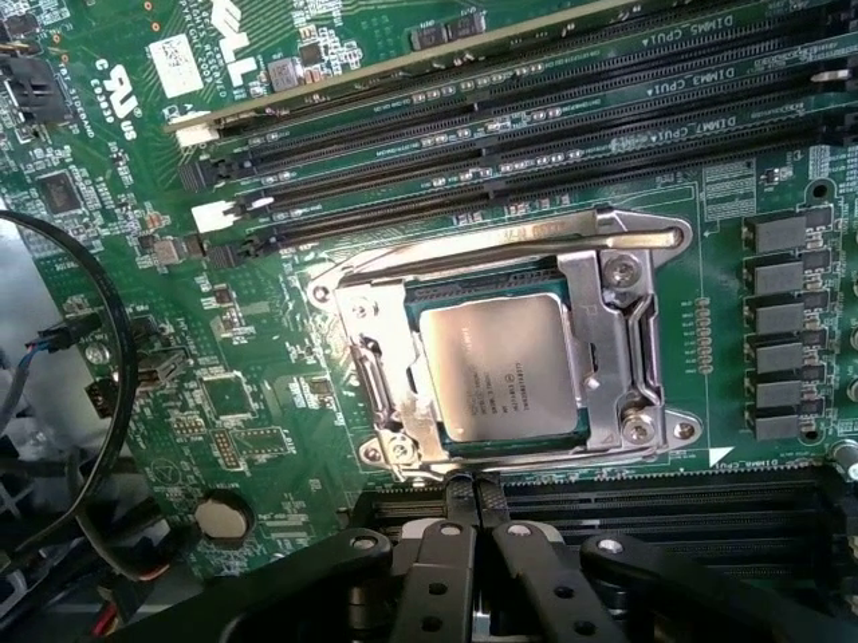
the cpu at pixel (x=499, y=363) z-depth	144 millimetres
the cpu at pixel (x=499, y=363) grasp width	39 millimetres
